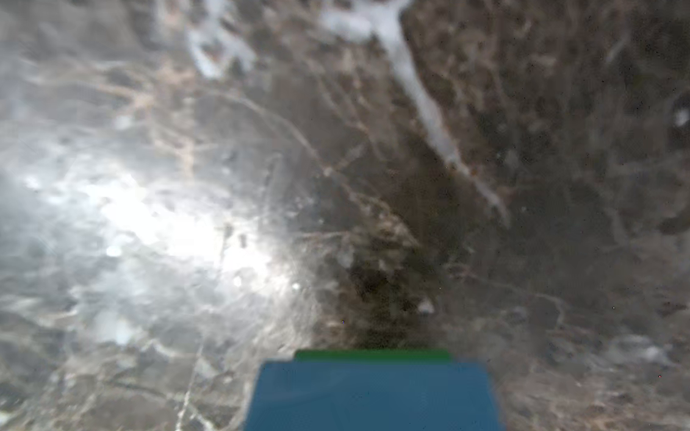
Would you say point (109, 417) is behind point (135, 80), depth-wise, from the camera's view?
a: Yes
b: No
a: Yes

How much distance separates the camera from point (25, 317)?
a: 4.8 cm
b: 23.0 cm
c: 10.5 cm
c: 10.5 cm

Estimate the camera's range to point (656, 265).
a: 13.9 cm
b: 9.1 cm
b: 9.1 cm

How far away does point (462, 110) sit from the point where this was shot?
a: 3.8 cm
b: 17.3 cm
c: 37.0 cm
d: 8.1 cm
d: 8.1 cm

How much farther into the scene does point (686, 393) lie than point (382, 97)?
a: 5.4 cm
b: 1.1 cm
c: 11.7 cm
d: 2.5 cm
d: 2.5 cm

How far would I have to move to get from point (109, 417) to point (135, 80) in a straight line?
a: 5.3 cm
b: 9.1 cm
b: 9.1 cm

